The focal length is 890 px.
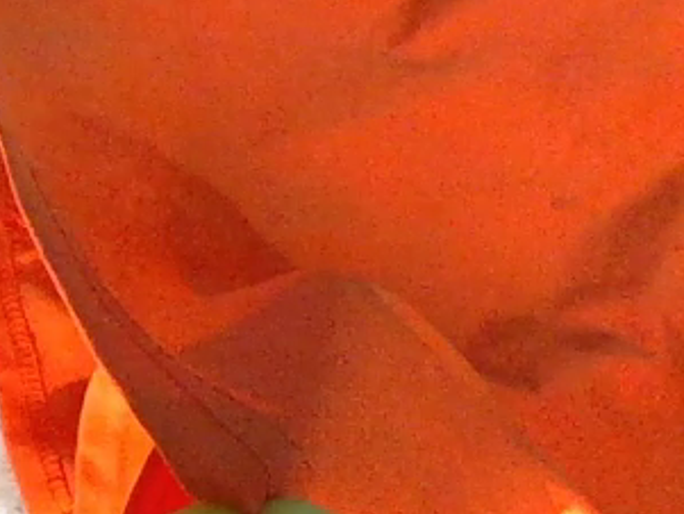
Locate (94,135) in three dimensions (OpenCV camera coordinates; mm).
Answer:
(-97, -48, 338)

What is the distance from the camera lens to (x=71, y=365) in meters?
0.31

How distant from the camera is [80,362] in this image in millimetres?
313

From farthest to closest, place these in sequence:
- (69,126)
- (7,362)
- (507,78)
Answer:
1. (507,78)
2. (69,126)
3. (7,362)

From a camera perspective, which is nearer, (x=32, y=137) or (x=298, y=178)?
(x=32, y=137)

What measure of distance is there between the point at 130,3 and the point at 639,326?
10.37 inches

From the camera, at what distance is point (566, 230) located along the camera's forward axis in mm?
413

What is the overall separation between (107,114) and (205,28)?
0.06 m

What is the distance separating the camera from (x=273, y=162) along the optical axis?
0.37 meters

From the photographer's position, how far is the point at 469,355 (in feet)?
1.25

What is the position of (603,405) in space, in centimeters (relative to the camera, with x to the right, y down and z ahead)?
(11.0, 6.3, 39.3)

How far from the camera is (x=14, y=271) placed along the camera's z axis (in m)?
0.32

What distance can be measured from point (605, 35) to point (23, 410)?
1.024 feet

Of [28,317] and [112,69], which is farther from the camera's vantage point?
[112,69]

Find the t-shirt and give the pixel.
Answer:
(489,137)

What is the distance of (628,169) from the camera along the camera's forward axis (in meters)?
0.43

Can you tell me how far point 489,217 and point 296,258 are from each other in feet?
0.30

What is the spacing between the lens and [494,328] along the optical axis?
1.280ft
